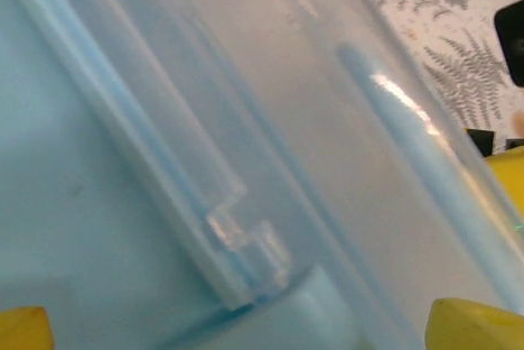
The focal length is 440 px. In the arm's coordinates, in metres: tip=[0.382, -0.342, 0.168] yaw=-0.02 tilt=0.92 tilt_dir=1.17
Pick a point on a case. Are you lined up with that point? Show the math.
Case: pixel (149, 175)
Going straight down, the gripper lands at: (110, 332)
Offset right in the picture ~ -0.024 m, after correcting for the viewing angle (in raw pixels, the point is right of the landing spot)
Offset up in the picture ~ 0.028 m
Picture right, in the arm's axes = (cos(yaw), sin(yaw)) = (cos(-0.02), sin(-0.02)) = (1.000, -0.020)
Picture up, in the arm's axes = (-sin(yaw), cos(yaw)) = (0.020, 1.000)
Move = offset right * picture right + offset up * picture up = -0.024 * (1.000, -0.020) + 0.028 * (0.020, 1.000) = (-0.023, 0.028) m
Goal = tip + move = (0.382, -0.342) + (-0.023, 0.028) = (0.359, -0.314) m
Length of the move = sqrt((-0.023)**2 + 0.028**2) = 0.036 m
Lined up (within 0.02 m)? 0.036 >= 0.02, so no
